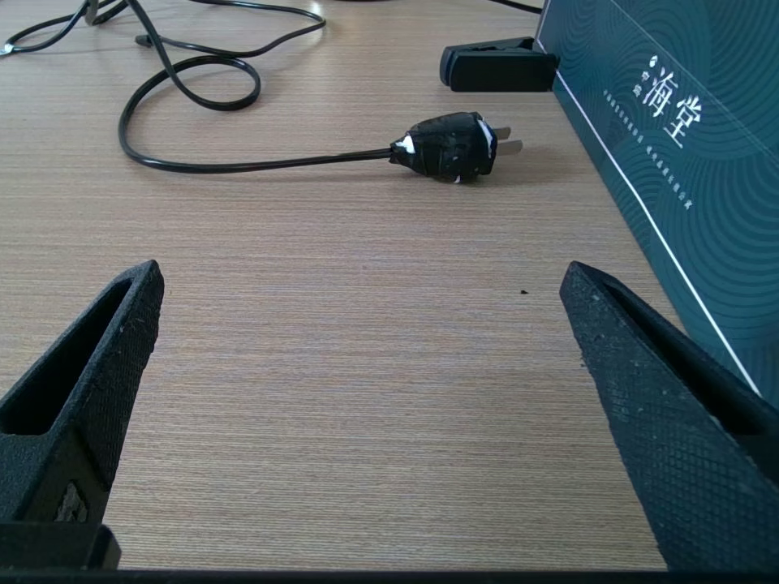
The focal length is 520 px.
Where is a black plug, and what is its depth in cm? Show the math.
Pixel: (447, 147)
Edge pixels: (391, 147), (521, 147)
Apparent size = 521 - 391 = 130 px
Physical size ≈ 5.9 cm
Distance from the camera = focal length · physical size / apparent size = 520 · 5.9 / 130 = 23.6 cm
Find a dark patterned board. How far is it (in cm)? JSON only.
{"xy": [696, 83], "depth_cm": 17.2}
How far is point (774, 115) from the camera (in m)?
0.14
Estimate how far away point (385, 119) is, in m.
0.28
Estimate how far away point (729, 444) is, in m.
0.07
